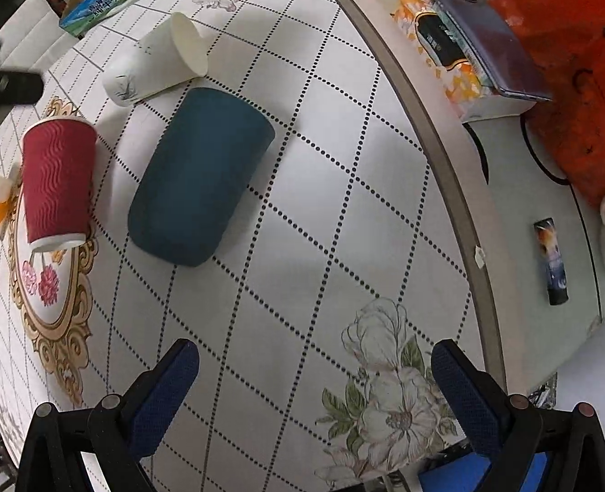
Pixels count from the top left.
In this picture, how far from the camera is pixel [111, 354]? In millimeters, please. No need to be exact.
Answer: Approx. 200 mm.
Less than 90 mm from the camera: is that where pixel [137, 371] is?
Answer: No.
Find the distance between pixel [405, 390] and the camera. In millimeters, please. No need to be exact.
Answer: Approx. 185 mm.
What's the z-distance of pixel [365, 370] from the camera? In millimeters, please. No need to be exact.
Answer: Approx. 188 mm.
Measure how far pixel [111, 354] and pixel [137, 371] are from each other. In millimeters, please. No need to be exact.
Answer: Approx. 34 mm.
